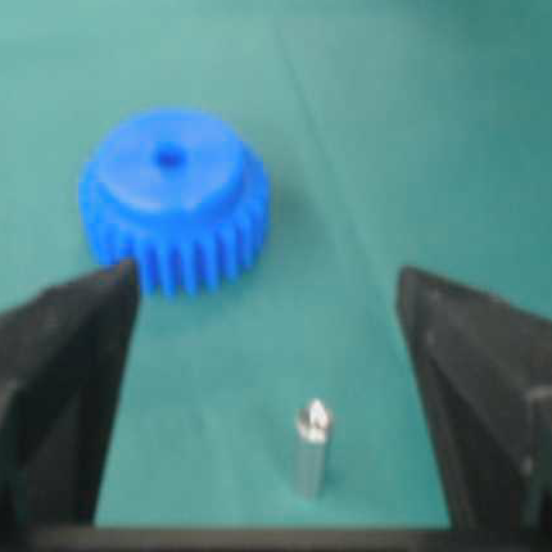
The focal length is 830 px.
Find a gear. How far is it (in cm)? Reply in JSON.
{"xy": [173, 199], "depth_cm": 32.4}
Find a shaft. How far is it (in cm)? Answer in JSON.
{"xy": [311, 448], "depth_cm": 26.5}
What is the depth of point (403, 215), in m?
0.379
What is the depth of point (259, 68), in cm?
44.7
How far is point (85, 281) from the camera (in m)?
0.134
